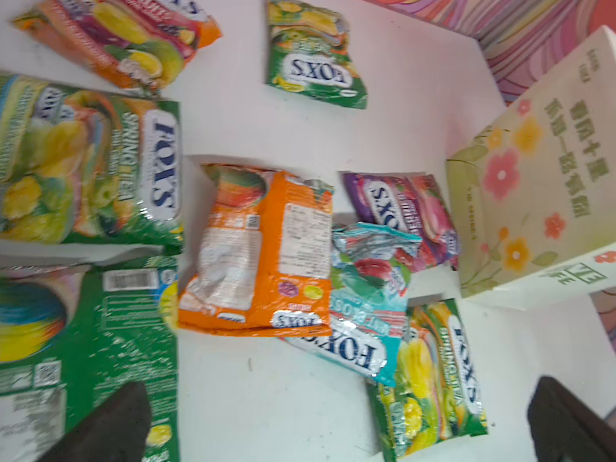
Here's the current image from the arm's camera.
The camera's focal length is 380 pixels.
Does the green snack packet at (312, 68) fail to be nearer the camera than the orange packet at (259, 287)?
yes
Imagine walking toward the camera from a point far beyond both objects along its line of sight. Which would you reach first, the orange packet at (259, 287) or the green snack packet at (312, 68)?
the green snack packet
